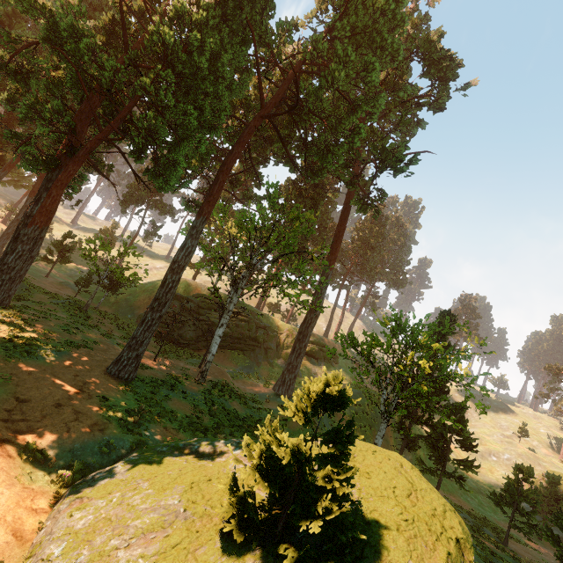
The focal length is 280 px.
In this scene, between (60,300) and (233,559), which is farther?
(60,300)

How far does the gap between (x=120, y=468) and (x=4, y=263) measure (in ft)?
32.2

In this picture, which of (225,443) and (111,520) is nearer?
(111,520)

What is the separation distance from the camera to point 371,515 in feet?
21.4

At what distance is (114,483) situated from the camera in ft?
25.3

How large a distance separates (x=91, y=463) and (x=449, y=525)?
10.8 meters

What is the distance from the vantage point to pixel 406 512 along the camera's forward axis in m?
6.71

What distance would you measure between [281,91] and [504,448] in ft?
180

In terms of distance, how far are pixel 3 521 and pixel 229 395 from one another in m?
15.4

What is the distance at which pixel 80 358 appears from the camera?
15766 millimetres

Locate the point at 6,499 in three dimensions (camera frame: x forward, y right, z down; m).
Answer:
(7.03, -6.87, 5.44)

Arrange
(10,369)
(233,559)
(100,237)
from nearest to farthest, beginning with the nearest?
(233,559) < (10,369) < (100,237)

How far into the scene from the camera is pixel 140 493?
720 cm

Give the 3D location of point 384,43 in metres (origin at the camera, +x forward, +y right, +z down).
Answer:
(20.88, 7.67, -17.65)

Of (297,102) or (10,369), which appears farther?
(297,102)

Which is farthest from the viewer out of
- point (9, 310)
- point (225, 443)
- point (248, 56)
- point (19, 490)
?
point (248, 56)

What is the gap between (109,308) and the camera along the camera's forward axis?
34625mm

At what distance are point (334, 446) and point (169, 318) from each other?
31.5m

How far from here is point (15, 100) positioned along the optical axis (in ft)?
60.8

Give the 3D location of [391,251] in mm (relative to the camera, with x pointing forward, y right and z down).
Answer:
(65875, 25629, -7102)

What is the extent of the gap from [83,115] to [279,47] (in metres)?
15.3

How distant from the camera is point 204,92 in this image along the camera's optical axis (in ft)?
51.3

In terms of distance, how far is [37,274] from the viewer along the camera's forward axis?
33.2 metres
